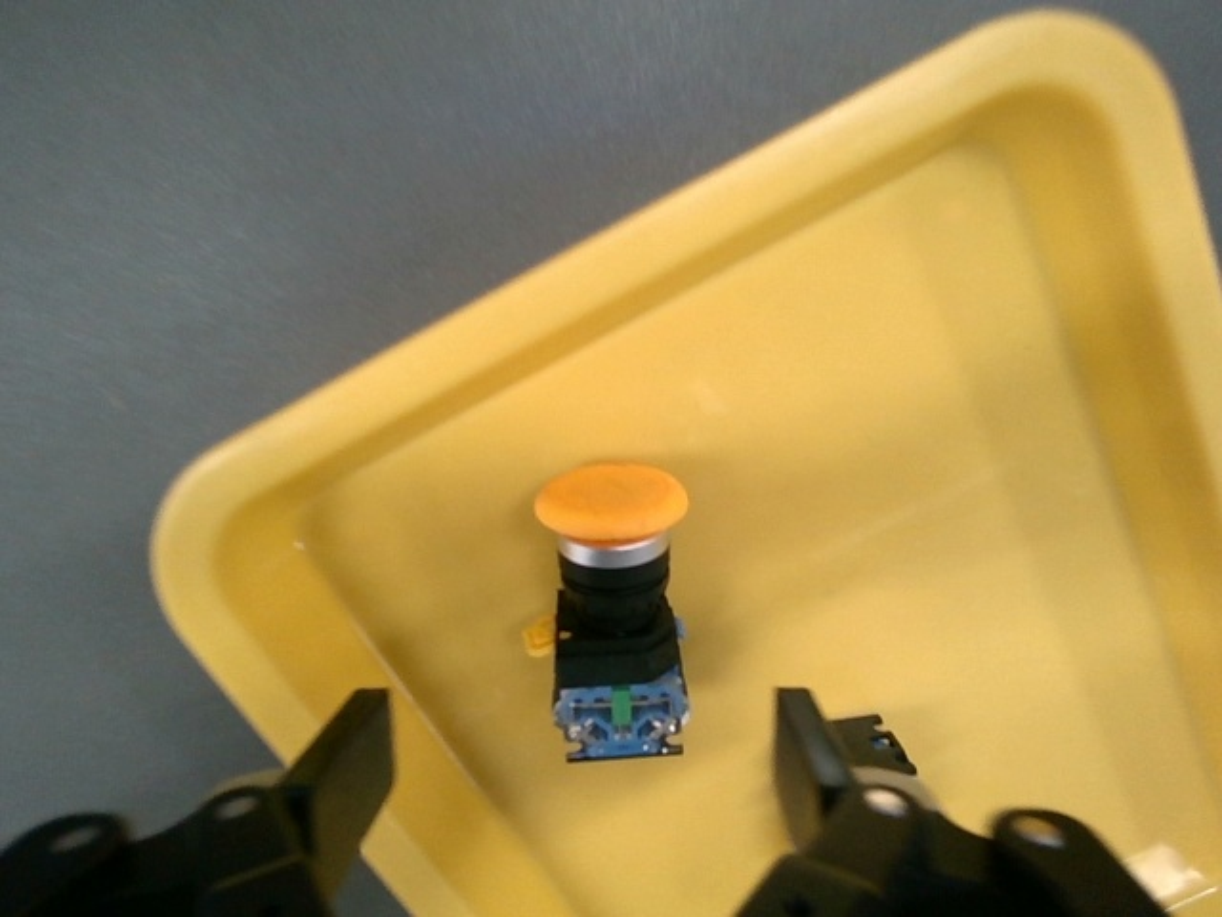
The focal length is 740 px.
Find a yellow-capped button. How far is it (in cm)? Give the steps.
Location: (608, 501)
Edge pixels: (535, 503), (688, 503)
Size in the image = 688 - 535 = 153 px
Actual size ≈ 3.8 cm
Depth = focal length * actual size / size in the image = 740 * 3.8 / 153 = 18.4 cm
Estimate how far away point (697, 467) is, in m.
0.21
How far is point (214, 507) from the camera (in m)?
0.17
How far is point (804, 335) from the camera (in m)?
0.20
